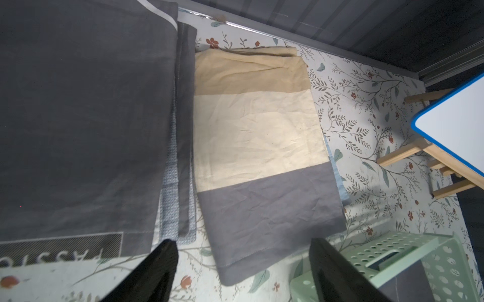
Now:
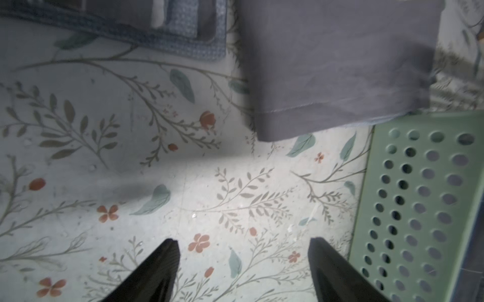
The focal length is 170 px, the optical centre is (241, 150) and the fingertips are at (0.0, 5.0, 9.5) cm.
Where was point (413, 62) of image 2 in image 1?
[324, 198]
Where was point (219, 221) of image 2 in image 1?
out of view
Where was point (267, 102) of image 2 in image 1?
[221, 260]
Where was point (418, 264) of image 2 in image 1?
out of view
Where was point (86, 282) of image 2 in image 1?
out of view
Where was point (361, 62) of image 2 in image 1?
[285, 211]
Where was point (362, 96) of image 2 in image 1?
[290, 234]
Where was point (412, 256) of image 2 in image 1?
out of view
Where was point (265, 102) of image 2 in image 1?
[220, 260]
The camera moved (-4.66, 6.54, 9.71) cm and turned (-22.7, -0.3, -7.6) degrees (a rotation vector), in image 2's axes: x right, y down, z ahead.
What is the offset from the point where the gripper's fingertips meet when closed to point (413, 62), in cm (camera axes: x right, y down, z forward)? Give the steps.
Same point in image 1: (324, 198)
Lens distortion: small
Without the rotation = (324, 198) rotated by (22.7, 0.3, 7.6) degrees = (319, 140)
Parallax in x = 319 - 413 = -94 px
Pixels from centre = 319 - 241 = 78 px
Depth = (focal length * move right - pixels from centre * move ahead) / parallax = (170 * (-4.66) - 78 * 9.71) / (-94) = (-792.2 - 757.38) / (-94) = -1549.58 / (-94) = 16.5 cm
Right of the camera: about 16.8 cm
Down from the camera: about -8.1 cm
Offset = (right, down, depth) - fingertips = (16.8, -8.1, 16.5) - (0.0, 5.0, 9.5) = (16.8, -13.1, 7.0) cm
Between the fingers? no
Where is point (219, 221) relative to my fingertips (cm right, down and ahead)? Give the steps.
Same point in image 1: out of view, so can't triangulate
Depth: about 14.1 cm
Right of the camera: about -1.9 cm
Down from the camera: about 5.5 cm
Offset = (right, down, depth) - fingertips = (-1.9, 5.5, 14.1) - (0.0, 5.0, 9.5) = (-1.9, 0.5, 4.6) cm
Between the fingers? no
